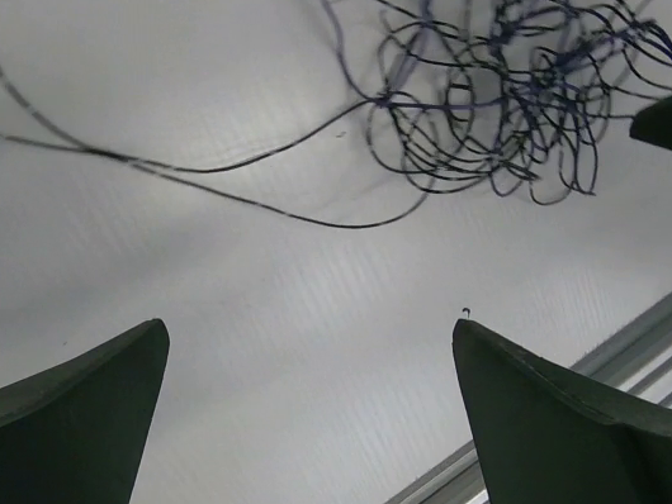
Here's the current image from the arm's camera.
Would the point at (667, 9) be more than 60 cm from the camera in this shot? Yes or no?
no

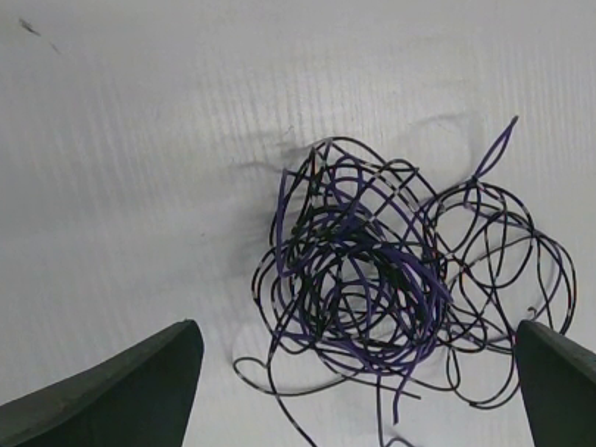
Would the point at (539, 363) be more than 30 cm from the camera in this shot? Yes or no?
no

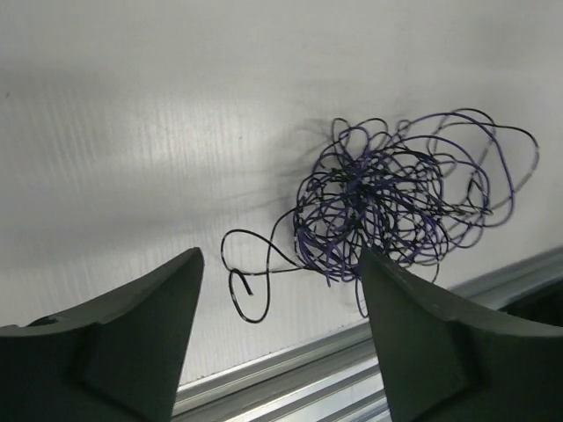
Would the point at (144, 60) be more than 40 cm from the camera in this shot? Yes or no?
no

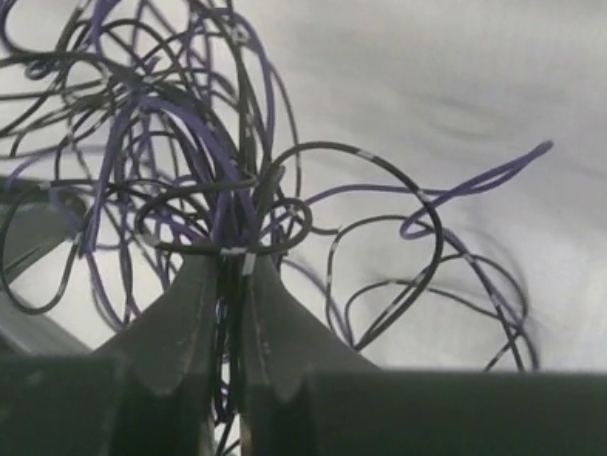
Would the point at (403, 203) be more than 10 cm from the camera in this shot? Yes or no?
yes

